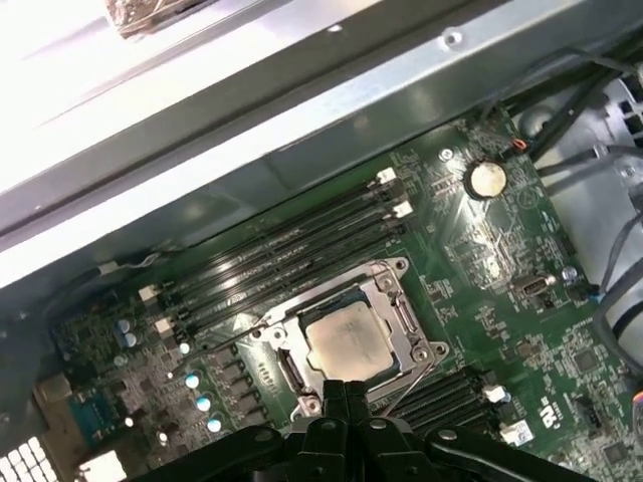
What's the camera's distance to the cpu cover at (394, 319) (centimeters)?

approx. 22.8 centimeters

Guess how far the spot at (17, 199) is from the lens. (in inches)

approx. 3.4 inches

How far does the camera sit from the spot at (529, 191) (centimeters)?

approx. 23.3 centimeters

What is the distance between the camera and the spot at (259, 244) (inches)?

approx. 9.2 inches

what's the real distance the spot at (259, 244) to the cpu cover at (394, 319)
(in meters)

approx. 0.089 meters

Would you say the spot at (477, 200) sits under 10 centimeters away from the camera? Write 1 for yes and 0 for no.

0

